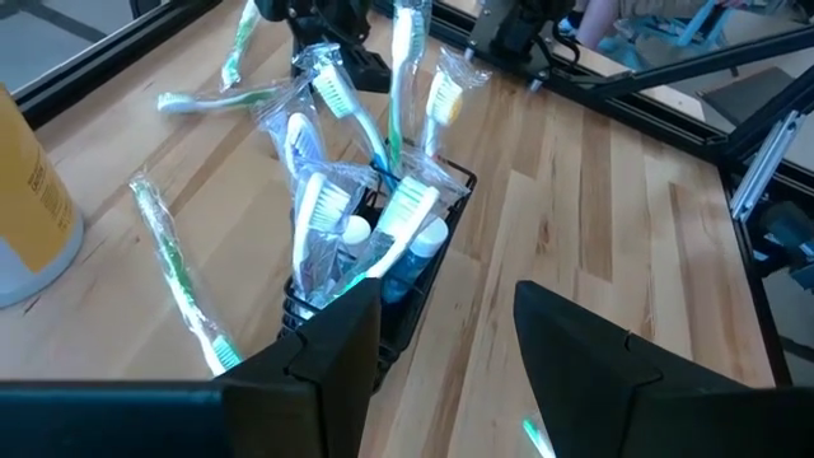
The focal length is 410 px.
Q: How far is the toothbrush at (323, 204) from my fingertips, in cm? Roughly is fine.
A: 7
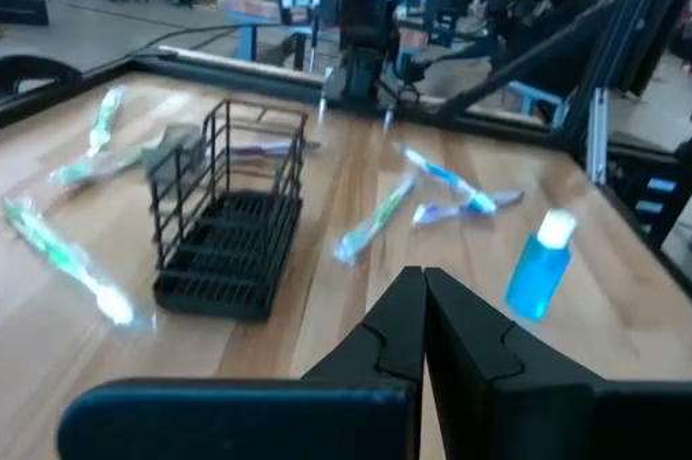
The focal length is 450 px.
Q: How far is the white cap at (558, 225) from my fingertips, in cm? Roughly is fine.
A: 24
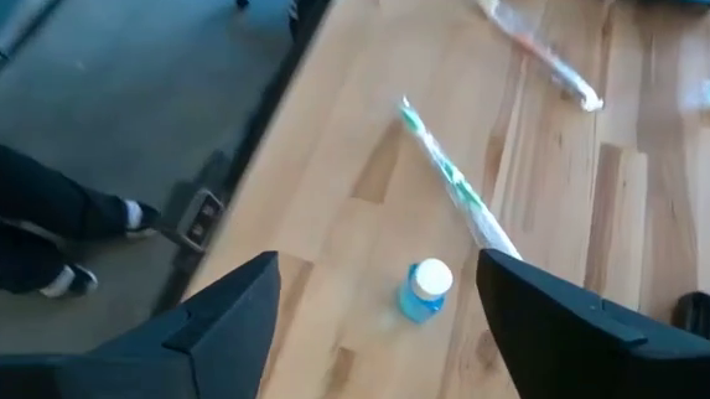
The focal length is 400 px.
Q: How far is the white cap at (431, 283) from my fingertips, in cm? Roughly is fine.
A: 15
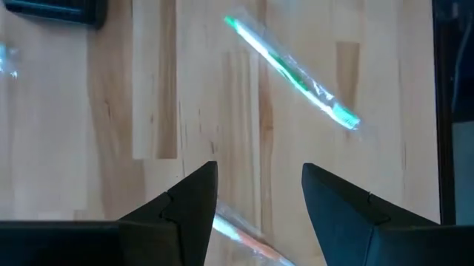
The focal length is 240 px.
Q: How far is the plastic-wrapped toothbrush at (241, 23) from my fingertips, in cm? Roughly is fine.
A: 20
